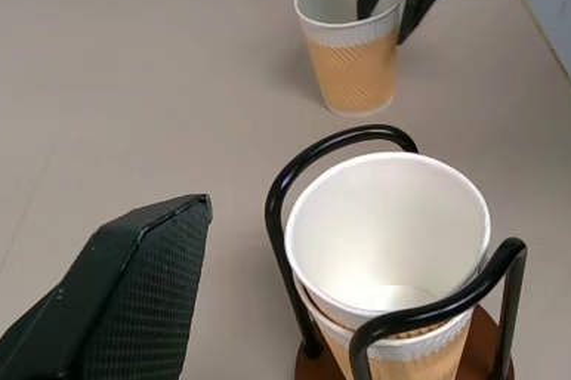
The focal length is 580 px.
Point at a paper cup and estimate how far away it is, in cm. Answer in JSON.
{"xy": [351, 49], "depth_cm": 37.0}
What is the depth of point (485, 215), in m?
0.21
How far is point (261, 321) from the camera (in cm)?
31.2
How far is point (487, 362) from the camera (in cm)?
27.4
